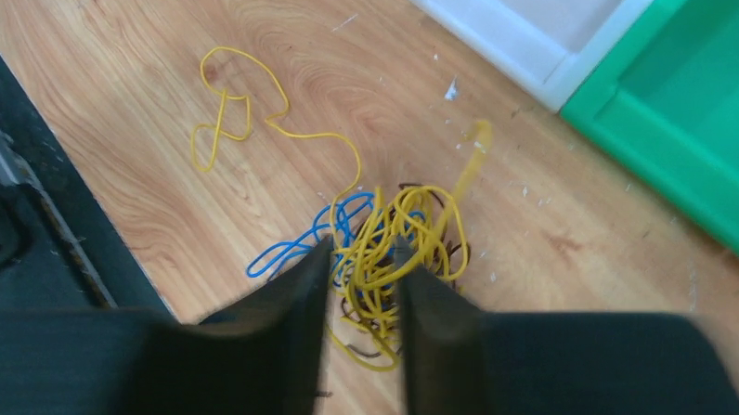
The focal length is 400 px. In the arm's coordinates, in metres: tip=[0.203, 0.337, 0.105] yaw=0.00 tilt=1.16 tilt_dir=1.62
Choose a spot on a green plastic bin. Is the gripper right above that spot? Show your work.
Green plastic bin: at (672, 105)
Going straight down, the gripper lands at: (388, 271)
Error right in the picture ≈ 0.174 m
Error up in the picture ≈ 0.097 m
Picture right, in the arm's axes = (cos(yaw), sin(yaw)) = (cos(0.00), sin(0.00)) = (1.000, 0.000)
Picture up, in the arm's axes = (-sin(yaw), cos(yaw)) = (0.000, 1.000)
Move = error right * picture right + error up * picture up = 0.174 * (1.000, 0.000) + 0.097 * (0.000, 1.000) = (0.174, 0.097) m
Goal = tip + move = (0.203, 0.337) + (0.174, 0.097) = (0.377, 0.434) m
Length of the move = sqrt(0.174^2 + 0.097^2) = 0.199 m
Lined up (within 0.02 m)? 0.199 >= 0.02, so no
